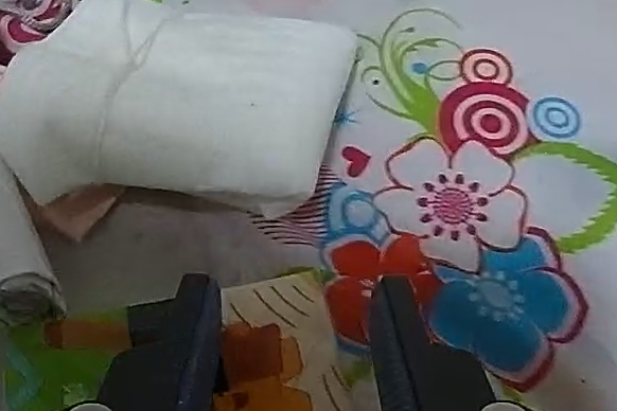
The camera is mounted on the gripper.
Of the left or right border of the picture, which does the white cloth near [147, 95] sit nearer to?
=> left
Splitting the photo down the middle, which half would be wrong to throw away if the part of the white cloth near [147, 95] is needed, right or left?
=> left
